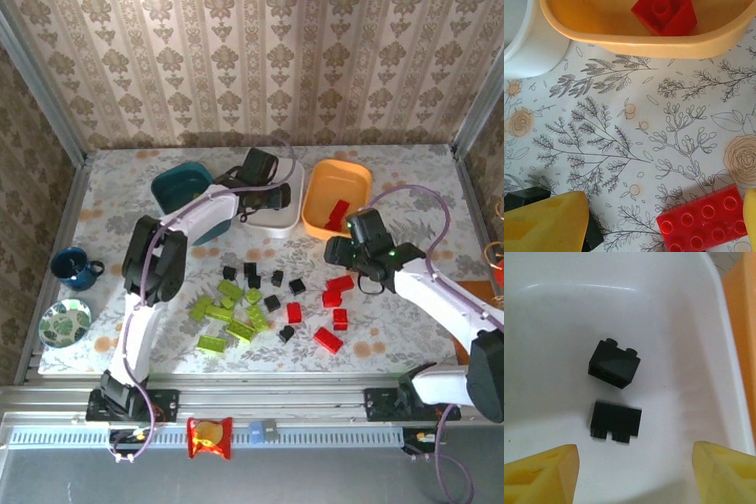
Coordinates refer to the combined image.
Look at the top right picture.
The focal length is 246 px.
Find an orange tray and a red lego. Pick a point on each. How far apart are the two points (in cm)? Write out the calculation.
Orange tray: at (648, 39), depth ~ 14.9 cm
Red lego: at (706, 221), depth ~ 16.9 cm
Difference in the image plane ~ 12.6 cm
Depth difference = 16.9 - 14.9 = 2.0 cm
Distance = sqrt(difference in the image plane**2 + depth difference**2) = sqrt(12.6**2 + 2.0**2) = 12.8 cm
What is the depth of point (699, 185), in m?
0.194
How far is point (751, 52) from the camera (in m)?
0.197
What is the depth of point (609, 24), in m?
0.229
